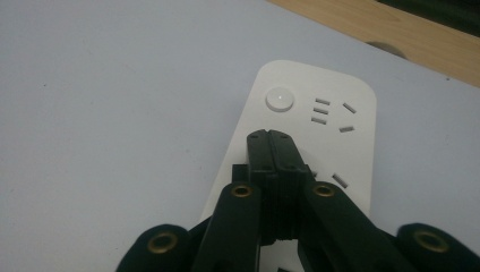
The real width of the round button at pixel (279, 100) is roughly fifteen millimetres.
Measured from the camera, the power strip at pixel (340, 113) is one hundred twenty-four millimetres away.
